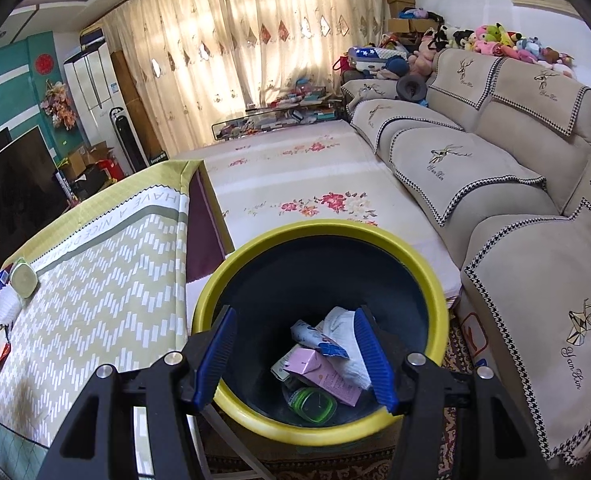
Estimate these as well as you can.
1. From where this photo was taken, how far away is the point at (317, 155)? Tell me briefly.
Around 161.0 centimeters.
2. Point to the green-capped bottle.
(312, 405)
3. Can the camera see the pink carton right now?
Yep.
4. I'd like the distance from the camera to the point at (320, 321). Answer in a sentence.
I'd estimate 36.4 centimeters.
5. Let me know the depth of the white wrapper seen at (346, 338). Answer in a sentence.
It's roughly 30.1 centimeters from the lens.
